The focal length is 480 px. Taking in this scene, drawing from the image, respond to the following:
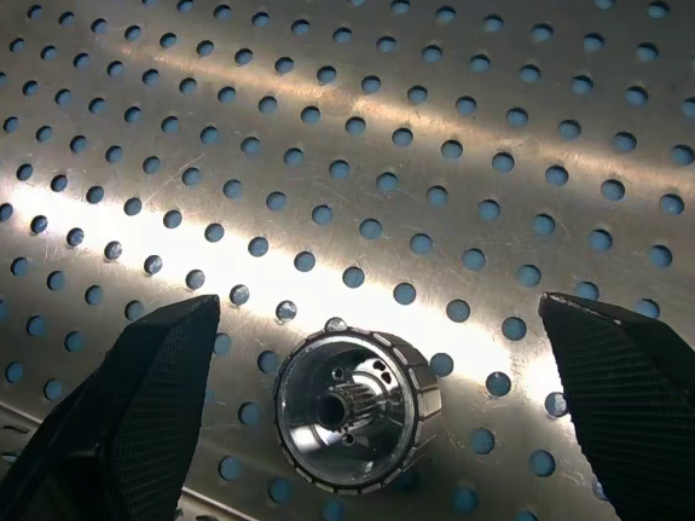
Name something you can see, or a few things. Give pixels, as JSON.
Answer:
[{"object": "roller", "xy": [357, 414]}]

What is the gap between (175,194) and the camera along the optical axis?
198mm

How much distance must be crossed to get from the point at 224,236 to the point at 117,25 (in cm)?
12.4

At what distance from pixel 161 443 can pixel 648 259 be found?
6.71 inches

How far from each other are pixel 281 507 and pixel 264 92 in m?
0.164

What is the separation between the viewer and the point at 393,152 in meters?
0.192

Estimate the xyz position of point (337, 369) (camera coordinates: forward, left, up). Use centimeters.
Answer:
(14.6, 0.3, -3.3)

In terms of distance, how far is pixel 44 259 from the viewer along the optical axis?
0.198m

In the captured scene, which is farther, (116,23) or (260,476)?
(116,23)

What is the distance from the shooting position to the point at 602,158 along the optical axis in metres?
0.182

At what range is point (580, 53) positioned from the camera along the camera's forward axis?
0.193 meters

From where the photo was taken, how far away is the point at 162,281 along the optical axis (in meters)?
0.191

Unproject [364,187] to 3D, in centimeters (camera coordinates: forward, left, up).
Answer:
(19.0, -0.6, 2.9)

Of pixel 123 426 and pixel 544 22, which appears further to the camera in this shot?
pixel 544 22

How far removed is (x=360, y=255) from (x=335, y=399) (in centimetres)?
6.1

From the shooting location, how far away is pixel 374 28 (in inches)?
8.10

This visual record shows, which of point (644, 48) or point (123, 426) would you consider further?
point (644, 48)

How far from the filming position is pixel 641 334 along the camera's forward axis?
78 mm
